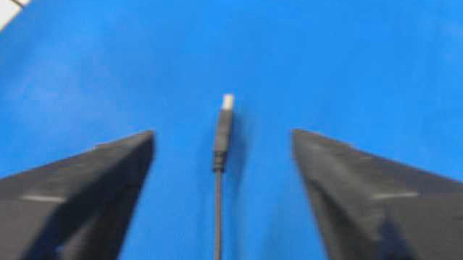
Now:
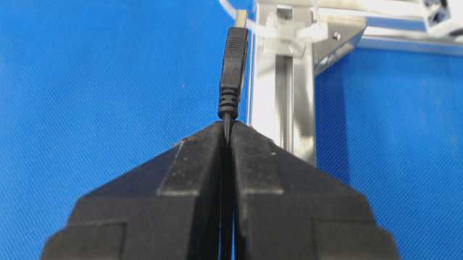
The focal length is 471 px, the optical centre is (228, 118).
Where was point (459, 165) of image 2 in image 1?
out of view
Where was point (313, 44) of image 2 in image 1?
out of view
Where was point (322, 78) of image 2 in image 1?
out of view
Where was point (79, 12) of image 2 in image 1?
[357, 17]
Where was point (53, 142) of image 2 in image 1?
[334, 111]
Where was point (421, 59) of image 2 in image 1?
out of view
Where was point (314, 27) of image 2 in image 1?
out of view
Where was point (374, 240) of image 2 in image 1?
on the gripper
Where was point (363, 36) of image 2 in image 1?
out of view
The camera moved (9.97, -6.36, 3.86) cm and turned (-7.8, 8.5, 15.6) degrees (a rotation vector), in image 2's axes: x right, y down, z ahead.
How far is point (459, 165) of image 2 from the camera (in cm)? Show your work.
Same point in image 1: out of view, so can't triangulate
Depth ~ 23.3 cm
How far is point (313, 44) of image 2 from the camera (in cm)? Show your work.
Same point in image 1: out of view, so can't triangulate
Depth ~ 22.8 cm
